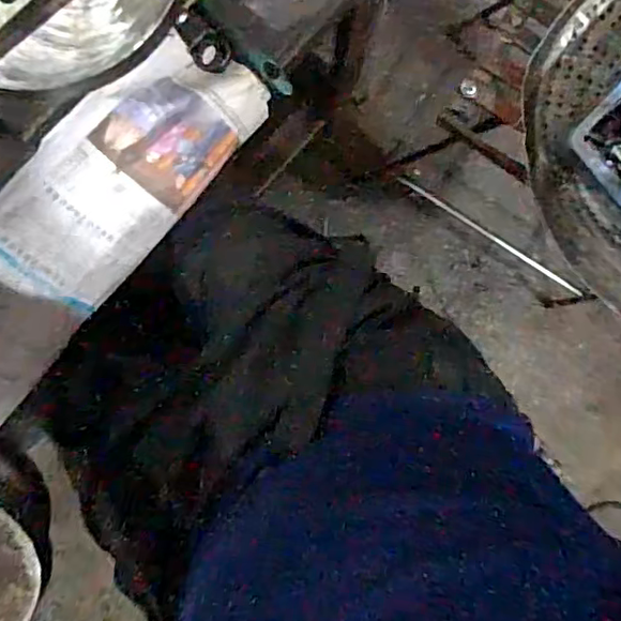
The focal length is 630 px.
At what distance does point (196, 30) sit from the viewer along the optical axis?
1.656 ft

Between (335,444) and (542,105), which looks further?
(542,105)

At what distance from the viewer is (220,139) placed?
51.1 cm

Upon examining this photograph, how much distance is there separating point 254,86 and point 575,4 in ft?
0.994

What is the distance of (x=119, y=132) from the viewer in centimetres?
48.5

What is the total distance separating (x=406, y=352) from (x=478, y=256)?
2.430 feet

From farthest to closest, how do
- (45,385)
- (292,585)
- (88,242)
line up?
(45,385)
(88,242)
(292,585)

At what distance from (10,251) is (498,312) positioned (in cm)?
95.4

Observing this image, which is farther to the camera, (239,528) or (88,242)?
(88,242)

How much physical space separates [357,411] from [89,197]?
0.885 ft

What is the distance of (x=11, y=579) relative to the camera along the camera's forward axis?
1.241 ft

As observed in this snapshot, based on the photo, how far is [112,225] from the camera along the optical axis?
51.1cm

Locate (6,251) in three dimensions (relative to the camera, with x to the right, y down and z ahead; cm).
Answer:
(-22.4, -4.6, 49.5)

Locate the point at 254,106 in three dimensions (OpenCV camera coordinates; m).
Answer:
(-0.044, -0.169, 0.515)

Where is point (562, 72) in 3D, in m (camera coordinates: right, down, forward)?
(0.245, -0.231, 0.573)

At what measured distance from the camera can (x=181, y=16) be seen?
499mm

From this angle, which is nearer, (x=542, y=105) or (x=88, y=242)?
(x=88, y=242)

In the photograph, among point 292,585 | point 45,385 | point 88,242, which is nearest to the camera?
point 292,585

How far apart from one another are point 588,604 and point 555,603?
2.1 cm

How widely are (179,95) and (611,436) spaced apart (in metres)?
1.151

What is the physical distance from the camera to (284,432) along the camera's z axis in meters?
0.519

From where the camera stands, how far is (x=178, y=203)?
20.81 inches

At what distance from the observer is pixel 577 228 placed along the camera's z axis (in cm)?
58.0
